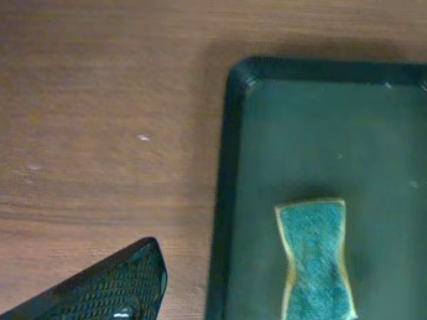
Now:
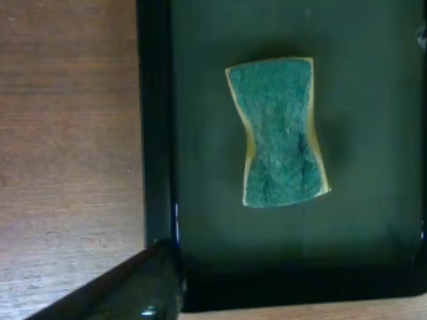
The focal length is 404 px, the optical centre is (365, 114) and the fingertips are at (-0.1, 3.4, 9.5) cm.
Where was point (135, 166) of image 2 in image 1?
[193, 290]
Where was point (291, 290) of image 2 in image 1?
out of view
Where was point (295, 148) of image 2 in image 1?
[328, 276]
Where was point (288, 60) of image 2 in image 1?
[326, 202]
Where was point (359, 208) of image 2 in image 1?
out of view
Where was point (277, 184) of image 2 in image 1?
[313, 308]
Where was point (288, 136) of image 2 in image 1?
[323, 265]
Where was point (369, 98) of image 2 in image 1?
[390, 233]
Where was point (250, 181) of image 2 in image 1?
[290, 305]
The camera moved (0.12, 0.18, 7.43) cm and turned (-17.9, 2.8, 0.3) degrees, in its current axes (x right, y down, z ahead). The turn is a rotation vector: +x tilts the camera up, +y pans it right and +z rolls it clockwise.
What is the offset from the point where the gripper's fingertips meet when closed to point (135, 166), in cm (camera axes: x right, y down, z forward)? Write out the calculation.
Same point in image 1: (193, 290)
Lens distortion: small
With the camera's turn undone = (193, 290) rotated by (17.9, -2.8, -0.3) degrees = (185, 157)
Parallax in x = 185 - 135 = 50 px
Pixels from centre = 185 - 365 = -180 px
Depth = (focal length * move right - pixels from centre * move ahead) / parallax = (404 * 0.12 - (-180) * 7.43) / 50 = (48.48 - (-1337.4)) / 50 = 1385.88 / 50 = 27.7 cm
Right of the camera: about -15.9 cm
Down from the camera: about 3.6 cm
From the fingertips = (right, down, depth) - fingertips = (-15.9, 3.6, 27.7) - (-0.1, 3.4, 9.5) = (-15.8, 0.2, 18.2) cm
If I closed now, would that point be between the fingertips? no
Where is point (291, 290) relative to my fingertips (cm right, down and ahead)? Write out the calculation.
Same point in image 1: out of view, so can't triangulate
Estimated depth: about 26.8 cm
Right of the camera = (x - centre x) * depth / focal length = (291 - 365) * 26.8 / 404 = -4.9 cm
Down from the camera = (y - centre y) * depth / focal length = (290 - 114) * 26.8 / 404 = 11.7 cm
From the fingertips = (right, down, depth) - fingertips = (-4.9, 11.7, 26.8) - (-0.1, 3.4, 9.5) = (-4.8, 8.3, 17.3) cm
If I closed now, would that point be between the fingertips? no
